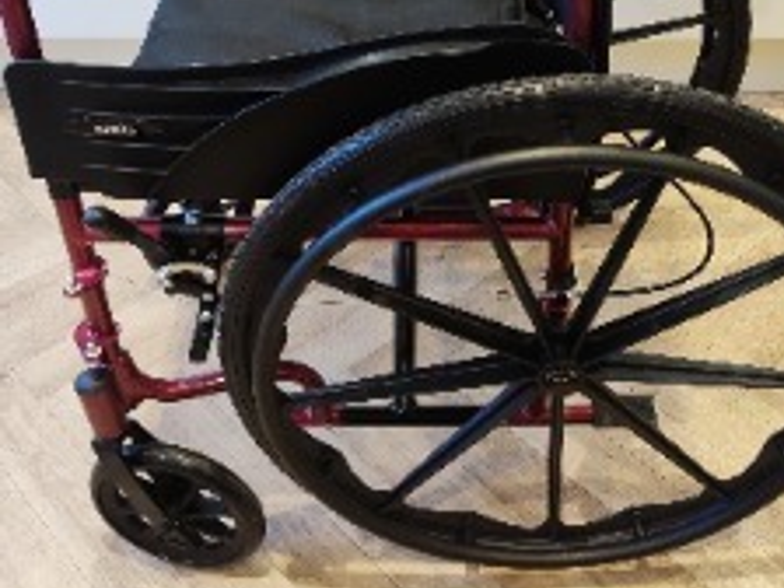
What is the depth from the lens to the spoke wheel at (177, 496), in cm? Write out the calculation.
Edges: (90, 473), (264, 538)
True span across the view ≈ 19.5 cm
Apparent span = √((264 − 90)² + (538 − 473)²) = 186 px
Focal length ≈ 1000 px
Depth = focal length × true span / apparent span = 1000 × 19.5 / 186 = 104.8 cm
